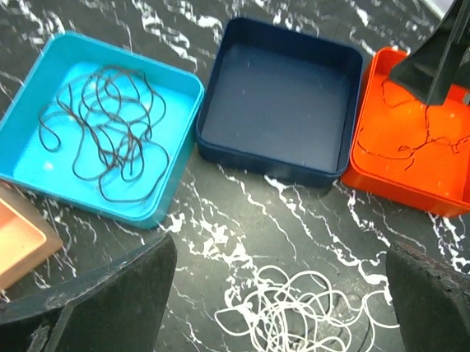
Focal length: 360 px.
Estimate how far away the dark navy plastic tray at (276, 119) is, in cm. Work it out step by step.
Physical size ≈ 19.6 cm
Edge pixels: (264, 174), (300, 32)
Apparent size = √((300 - 264)² + (174 - 32)²) = 146 px
Depth = focal length · physical size / apparent size = 360 · 19.6 / 146 = 48.3 cm
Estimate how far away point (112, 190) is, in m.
0.423
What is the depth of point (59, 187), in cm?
41.5
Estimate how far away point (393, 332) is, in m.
0.438
